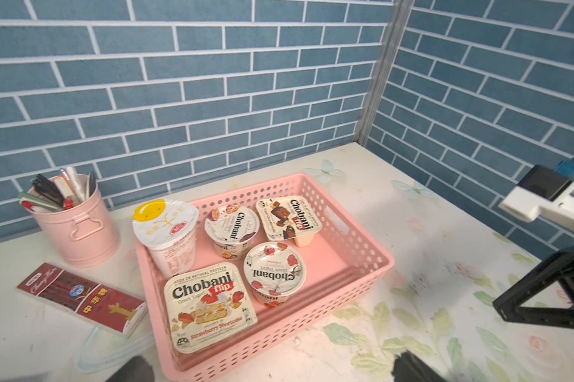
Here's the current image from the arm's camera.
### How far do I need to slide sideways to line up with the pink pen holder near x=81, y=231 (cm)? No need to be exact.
left by 29

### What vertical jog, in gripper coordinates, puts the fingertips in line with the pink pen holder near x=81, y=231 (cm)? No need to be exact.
down by 11

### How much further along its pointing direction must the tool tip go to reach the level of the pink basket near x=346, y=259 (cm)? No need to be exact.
31

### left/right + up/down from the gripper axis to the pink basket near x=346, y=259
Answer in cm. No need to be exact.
right by 14 and down by 19

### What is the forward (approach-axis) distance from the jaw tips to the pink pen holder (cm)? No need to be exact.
27

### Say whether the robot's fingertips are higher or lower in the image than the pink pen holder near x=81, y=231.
lower

